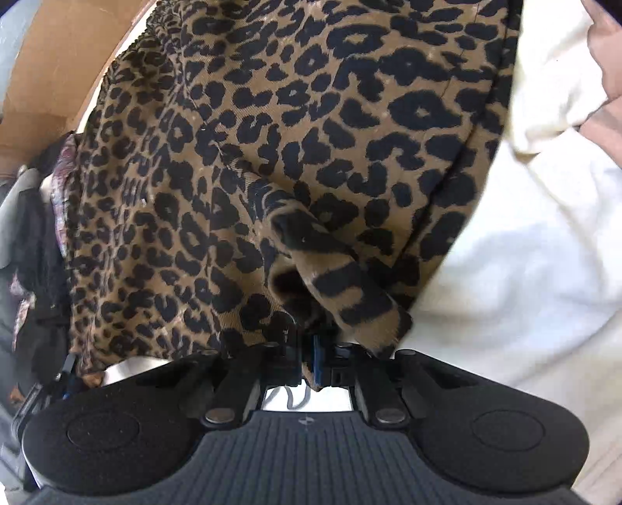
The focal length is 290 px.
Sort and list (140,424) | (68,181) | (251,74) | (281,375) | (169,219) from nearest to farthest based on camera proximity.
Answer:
(140,424) → (281,375) → (251,74) → (169,219) → (68,181)

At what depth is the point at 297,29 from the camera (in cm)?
15.4

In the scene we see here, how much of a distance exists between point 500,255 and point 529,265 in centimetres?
1.7

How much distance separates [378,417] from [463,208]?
109mm

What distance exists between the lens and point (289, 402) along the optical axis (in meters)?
0.185

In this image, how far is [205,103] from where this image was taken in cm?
18.8

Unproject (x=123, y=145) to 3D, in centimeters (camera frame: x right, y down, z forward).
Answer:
(-18.3, -11.7, 22.3)

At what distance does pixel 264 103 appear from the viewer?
0.172 metres

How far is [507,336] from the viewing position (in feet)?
0.386

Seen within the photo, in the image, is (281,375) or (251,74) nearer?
(281,375)

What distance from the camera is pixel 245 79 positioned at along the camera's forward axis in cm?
17.6

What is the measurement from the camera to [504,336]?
119mm

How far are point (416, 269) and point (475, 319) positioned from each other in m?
0.041

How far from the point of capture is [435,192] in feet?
0.430

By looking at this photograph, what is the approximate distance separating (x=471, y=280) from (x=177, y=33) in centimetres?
33.4

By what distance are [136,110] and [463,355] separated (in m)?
0.329

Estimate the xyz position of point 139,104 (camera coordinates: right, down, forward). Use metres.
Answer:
(-0.166, -0.157, 0.215)

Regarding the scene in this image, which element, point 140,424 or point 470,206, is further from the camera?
point 470,206

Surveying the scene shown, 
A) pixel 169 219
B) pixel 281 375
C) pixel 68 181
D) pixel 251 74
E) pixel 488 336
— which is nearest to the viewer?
pixel 281 375

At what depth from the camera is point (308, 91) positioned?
0.156 metres

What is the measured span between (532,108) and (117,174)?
1.100 feet

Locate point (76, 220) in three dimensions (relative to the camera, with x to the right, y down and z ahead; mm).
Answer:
(-305, -58, 285)

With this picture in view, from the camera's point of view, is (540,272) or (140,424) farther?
(540,272)
